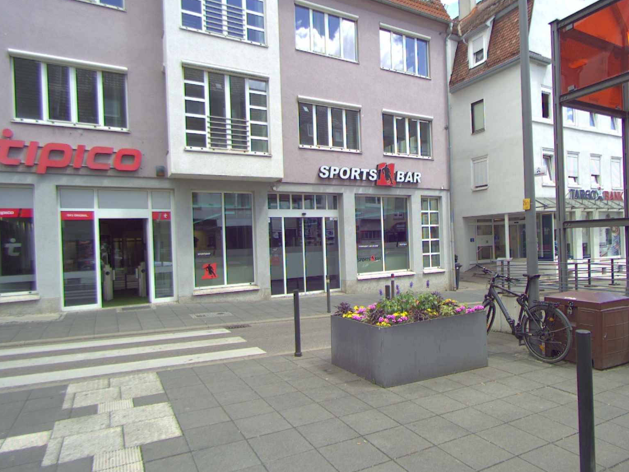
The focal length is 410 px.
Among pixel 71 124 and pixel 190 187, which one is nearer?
pixel 71 124

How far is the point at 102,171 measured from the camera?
421 inches

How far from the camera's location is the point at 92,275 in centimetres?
1070

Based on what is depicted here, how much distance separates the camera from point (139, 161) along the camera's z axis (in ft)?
36.2

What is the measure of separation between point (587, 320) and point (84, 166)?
11.0 metres

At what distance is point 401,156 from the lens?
1484 centimetres

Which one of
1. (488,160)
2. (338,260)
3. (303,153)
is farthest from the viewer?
(488,160)

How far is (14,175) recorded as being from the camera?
9968 mm

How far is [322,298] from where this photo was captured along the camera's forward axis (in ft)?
40.0

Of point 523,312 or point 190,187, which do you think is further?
point 190,187

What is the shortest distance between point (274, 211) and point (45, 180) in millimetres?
5853

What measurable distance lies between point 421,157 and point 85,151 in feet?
35.7

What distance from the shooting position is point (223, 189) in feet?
40.2

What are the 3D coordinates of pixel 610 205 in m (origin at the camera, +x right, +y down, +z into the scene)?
(16.37, -1.59, 21.17)

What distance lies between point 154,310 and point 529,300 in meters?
8.12

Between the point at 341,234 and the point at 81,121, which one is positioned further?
the point at 341,234

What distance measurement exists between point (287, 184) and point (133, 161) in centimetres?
434

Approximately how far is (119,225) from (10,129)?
30.3 ft

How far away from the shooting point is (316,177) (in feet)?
43.7

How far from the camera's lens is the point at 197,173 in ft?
37.1

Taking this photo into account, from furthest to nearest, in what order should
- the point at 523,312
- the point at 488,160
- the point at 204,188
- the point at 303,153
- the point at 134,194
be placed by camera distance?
the point at 488,160, the point at 303,153, the point at 204,188, the point at 134,194, the point at 523,312

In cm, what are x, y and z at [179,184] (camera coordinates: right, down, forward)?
(-369, -135, 1152)

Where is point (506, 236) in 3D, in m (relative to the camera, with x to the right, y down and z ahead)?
(9.46, -0.01, 19.28)
